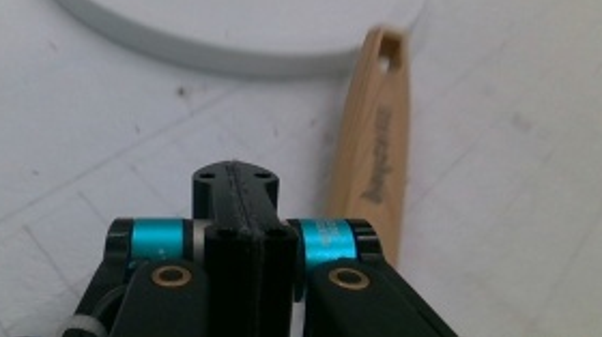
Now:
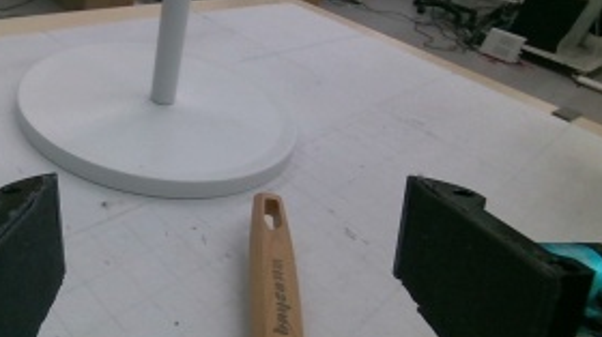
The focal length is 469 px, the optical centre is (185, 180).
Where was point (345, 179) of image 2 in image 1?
[494, 44]
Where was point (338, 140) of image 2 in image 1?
out of view
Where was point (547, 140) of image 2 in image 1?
out of view
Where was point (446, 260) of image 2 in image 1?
on the gripper
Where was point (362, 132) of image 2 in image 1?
out of view
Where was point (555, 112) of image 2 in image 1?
out of view
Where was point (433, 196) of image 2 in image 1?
on the gripper
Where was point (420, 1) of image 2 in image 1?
out of view
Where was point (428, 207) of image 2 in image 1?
on the gripper
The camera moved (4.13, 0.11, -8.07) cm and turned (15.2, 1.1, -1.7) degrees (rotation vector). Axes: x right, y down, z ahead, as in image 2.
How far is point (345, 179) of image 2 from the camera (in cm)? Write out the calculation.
Same point in image 1: (494, 44)
Lens distortion: small
Corrected for the turn = (494, 44) rotated by (-15.2, -1.1, 1.7) degrees = (472, 181)
Disparity in x = 472 − 345 = 127 px
Pixels from centre = 472 − 185 = 287 px
Depth = (focal length × move right − pixels from centre × move ahead) ÷ disparity = (469 × 4.13 − 287 × (-8.07)) ÷ 127 = (1936.97 − (-2316.09)) ÷ 127 = 4253.06 ÷ 127 = 33.5 cm
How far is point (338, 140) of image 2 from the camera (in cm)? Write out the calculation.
Same point in image 1: out of view, so can't triangulate
Depth by eye ≈ 37.3 cm
